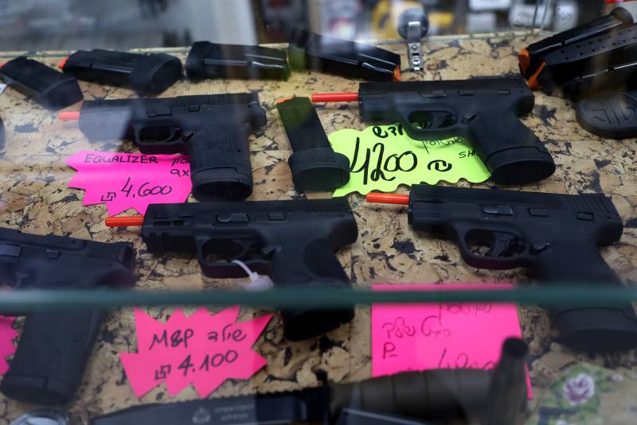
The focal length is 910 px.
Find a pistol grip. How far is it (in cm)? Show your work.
Position in the image: (310, 275)
Endpoints: (302, 237), (315, 336)
Apparent size = √((315 − 302)² + (336 − 237)²) = 100 px
True size ≈ 7.6 cm
Distance from the camera = focal length × true size / apparent size = 910 × 7.6 / 100 = 69.2 cm
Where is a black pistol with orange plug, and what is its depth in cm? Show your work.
Position in the image: (261, 245)
Endpoints: (108, 218), (342, 269)
Apparent size = √((342 − 108)² + (269 − 218)²) = 239 px
True size ≈ 19.9 cm
Distance from the camera = focal length × true size / apparent size = 910 × 19.9 / 239 = 75.8 cm
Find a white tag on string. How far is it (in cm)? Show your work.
Position in the image: (254, 279)
Endpoints: (231, 261), (268, 289)
Apparent size = √((268 − 231)² + (289 − 261)²) = 46 px
True size ≈ 3.6 cm
Distance from the camera = focal length × true size / apparent size = 910 × 3.6 / 46 = 71.2 cm
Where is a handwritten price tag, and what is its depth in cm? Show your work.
Position in the image: (402, 159)
Endpoints: (332, 147), (483, 164)
Apparent size = √((483 − 332)² + (164 − 147)²) = 152 px
True size ≈ 14.5 cm
Distance from the camera = focal length × true size / apparent size = 910 × 14.5 / 152 = 86.8 cm
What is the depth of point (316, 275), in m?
0.690
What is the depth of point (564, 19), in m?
1.002
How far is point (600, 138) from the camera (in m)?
0.879
